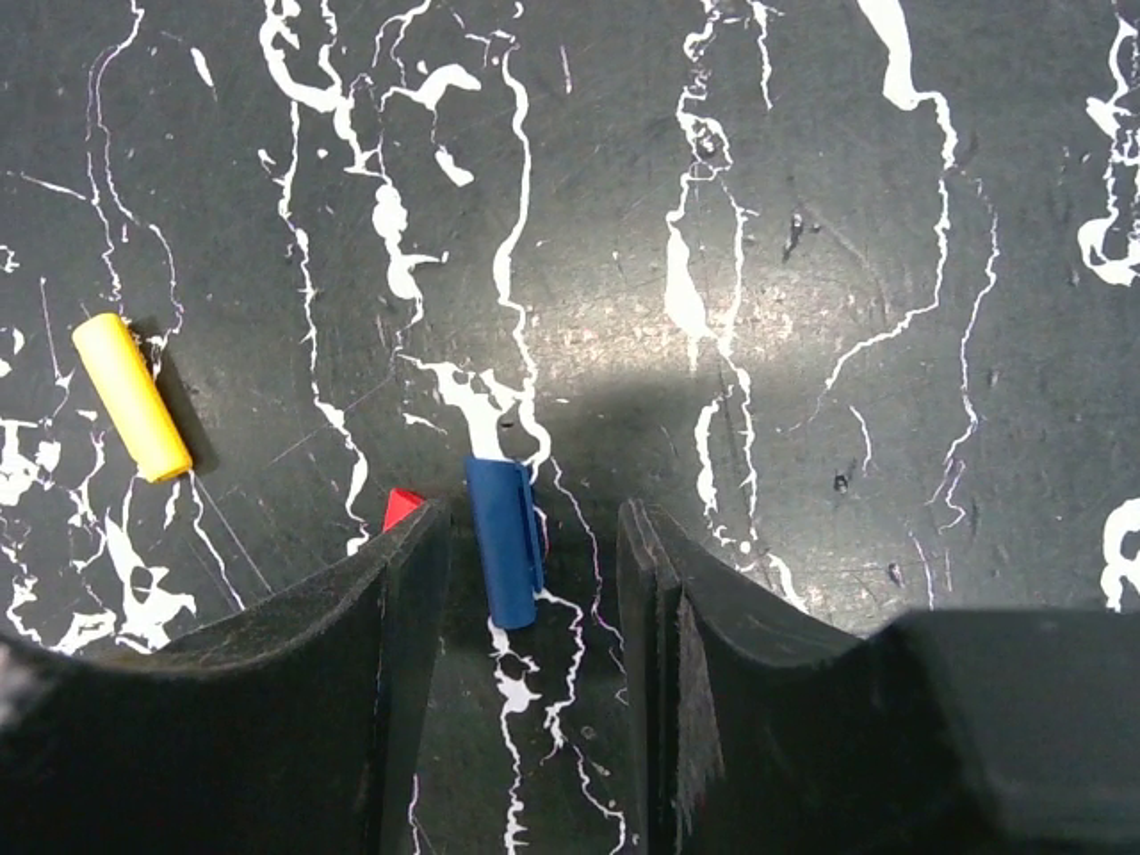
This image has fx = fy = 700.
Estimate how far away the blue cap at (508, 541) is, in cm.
16.7
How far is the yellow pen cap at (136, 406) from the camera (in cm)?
17.1
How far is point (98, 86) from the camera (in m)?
0.176
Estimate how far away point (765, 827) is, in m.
0.062
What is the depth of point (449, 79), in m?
0.171
